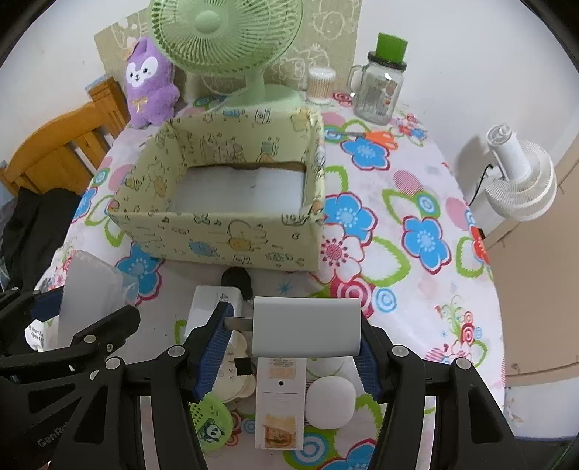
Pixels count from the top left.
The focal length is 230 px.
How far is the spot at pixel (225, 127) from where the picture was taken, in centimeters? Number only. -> 24.5
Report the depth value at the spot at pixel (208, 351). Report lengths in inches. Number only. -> 2.8
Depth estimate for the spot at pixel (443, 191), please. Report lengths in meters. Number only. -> 0.310
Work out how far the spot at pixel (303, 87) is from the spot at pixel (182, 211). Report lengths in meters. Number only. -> 0.400
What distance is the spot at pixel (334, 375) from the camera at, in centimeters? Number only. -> 18.7
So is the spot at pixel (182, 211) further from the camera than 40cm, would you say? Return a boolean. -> false
